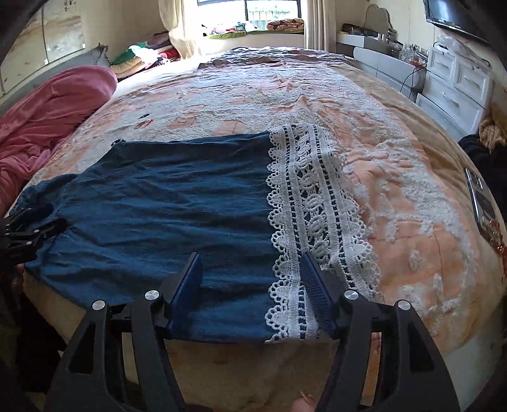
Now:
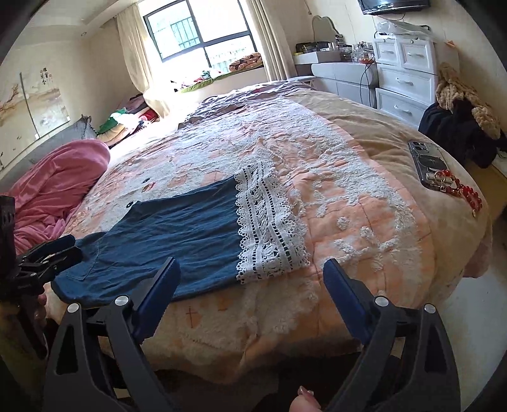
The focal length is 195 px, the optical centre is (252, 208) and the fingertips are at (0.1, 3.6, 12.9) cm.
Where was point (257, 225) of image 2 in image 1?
[305, 242]
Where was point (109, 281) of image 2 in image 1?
[59, 255]
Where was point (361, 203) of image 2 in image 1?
[436, 236]
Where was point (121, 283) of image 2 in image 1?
[72, 267]
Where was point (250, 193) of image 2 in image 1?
[296, 172]
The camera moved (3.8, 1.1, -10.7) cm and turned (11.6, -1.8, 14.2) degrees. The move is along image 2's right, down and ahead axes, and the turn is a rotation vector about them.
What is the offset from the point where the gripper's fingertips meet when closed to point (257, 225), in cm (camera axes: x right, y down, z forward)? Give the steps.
In image 1: (305, 242)
Lens distortion: small
Corrected for the turn = (305, 242) rotated by (-11.6, 1.8, -14.2) degrees = (327, 269)
Disparity in x = 327 - 257 = 70 px
Pixels from centre = 327 - 252 = 75 px
Depth = (focal length * move right - pixels from centre * move ahead) / disparity = (195 * 3.8 - 75 * (-10.7)) / 70 = (741 - (-802.5)) / 70 = 1543.5 / 70 = 22.1 cm
Right of the camera = (x - centre x) * depth / focal length = (257 - 252) * 22.1 / 195 = 0.6 cm
Down from the camera = (y - centre y) * depth / focal length = (225 - 208) * 22.1 / 195 = 1.9 cm
From the fingertips = (right, down, depth) - fingertips = (0.6, 1.9, 22.1) - (0.1, 3.6, 12.9) = (0.5, -1.7, 9.2) cm
If I closed now, would that point be between the fingertips? no
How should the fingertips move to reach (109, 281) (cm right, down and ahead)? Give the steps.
In image 1: (59, 255)
Lens distortion: too large to triangulate
Estimated depth ≈ 22.2 cm
Right of the camera ≈ -21.8 cm
Down from the camera ≈ 11.2 cm
From the fingertips = (right, down, depth) - fingertips = (-21.8, 11.2, 22.2) - (0.1, 3.6, 12.9) = (-21.9, 7.6, 9.3) cm
If I closed now, would that point be between the fingertips? no
